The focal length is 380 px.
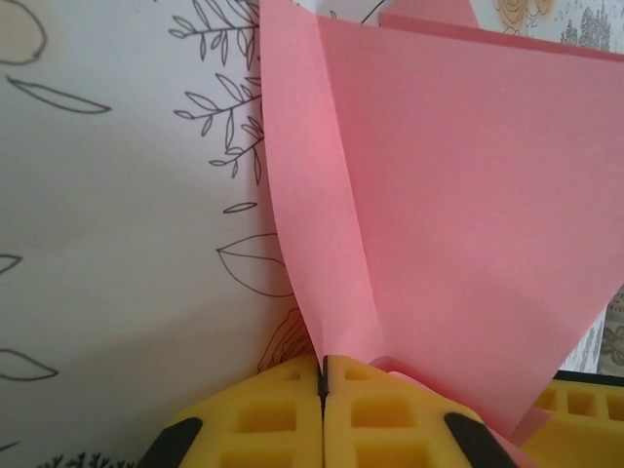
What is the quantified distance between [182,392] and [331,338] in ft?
0.125

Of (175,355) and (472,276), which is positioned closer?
(175,355)

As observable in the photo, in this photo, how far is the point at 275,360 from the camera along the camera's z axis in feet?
0.293

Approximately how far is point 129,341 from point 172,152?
0.033m

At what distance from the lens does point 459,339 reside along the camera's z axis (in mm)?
106

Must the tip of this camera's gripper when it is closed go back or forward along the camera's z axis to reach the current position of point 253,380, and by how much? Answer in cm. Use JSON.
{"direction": "back", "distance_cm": 1.7}

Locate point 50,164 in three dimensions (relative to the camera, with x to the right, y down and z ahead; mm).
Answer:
(-37, -10, 53)

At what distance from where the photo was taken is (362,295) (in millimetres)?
104

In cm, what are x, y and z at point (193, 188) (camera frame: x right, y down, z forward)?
(-2.2, -0.8, 6.8)

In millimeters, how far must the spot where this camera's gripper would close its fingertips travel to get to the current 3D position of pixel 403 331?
29

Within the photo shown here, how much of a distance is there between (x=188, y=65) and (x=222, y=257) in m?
0.035

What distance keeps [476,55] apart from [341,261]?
55 mm

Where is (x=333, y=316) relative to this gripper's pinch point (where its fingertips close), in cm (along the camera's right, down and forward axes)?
(0.3, -1.4, 0.3)

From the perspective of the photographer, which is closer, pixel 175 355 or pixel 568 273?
pixel 175 355

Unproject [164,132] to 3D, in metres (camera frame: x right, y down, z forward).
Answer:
(-0.025, -0.017, 0.063)

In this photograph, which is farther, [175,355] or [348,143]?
[348,143]

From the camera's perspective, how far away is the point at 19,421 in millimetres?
54

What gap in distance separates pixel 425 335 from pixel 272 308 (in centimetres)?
4.8

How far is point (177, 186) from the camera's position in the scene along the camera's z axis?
0.066 metres

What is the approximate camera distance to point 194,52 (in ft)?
0.213

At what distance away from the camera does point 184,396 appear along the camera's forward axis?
7.3cm

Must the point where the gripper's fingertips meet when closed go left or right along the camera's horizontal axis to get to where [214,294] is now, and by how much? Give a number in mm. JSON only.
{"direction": "left", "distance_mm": 22}

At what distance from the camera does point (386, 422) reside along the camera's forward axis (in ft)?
0.232

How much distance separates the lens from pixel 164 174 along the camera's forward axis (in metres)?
0.064

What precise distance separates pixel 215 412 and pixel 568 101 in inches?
3.58
